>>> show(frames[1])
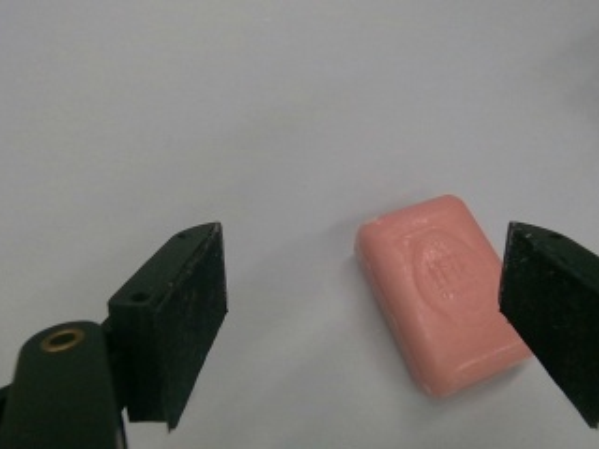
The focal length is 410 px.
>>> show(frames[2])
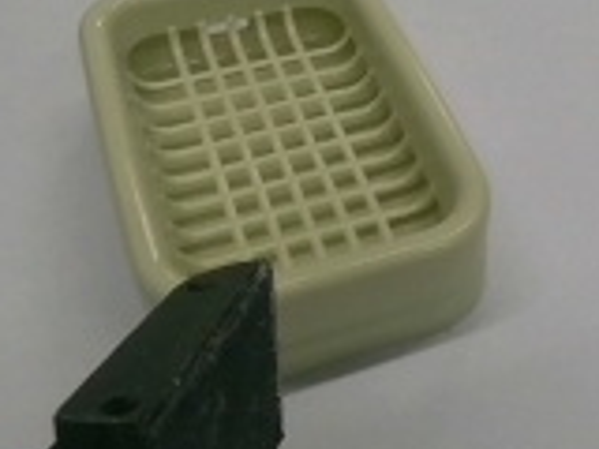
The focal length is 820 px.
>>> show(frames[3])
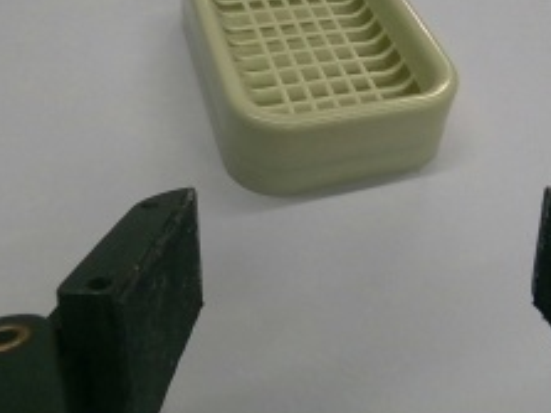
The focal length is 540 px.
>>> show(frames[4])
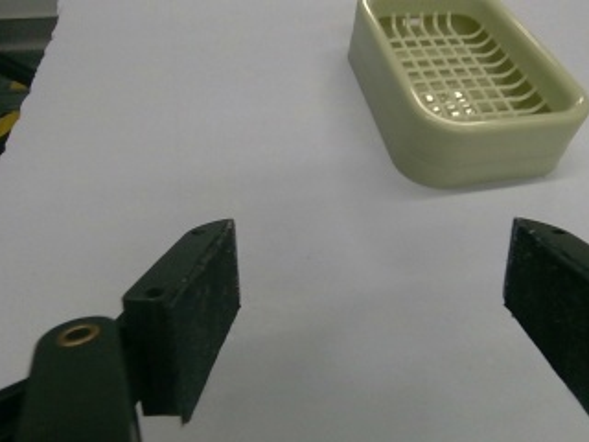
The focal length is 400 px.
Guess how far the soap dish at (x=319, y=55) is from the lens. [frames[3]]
21.8 cm.
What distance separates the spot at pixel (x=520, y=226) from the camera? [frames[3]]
18.9 cm.
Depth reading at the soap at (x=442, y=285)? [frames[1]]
16.2 cm.
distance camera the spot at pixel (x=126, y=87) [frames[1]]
25.3 cm.
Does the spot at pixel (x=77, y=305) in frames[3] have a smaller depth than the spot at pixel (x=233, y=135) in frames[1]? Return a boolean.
True
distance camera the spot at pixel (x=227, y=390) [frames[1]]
16.9 cm.
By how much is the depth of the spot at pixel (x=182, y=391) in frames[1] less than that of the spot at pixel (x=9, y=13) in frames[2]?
22.7 cm.
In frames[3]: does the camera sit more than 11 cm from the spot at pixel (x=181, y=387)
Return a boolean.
True
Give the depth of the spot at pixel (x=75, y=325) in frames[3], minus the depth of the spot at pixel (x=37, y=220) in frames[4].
-9.8 cm.
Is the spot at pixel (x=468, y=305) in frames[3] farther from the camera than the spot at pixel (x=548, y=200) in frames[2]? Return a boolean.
False
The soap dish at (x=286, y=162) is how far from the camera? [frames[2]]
22.5 cm.
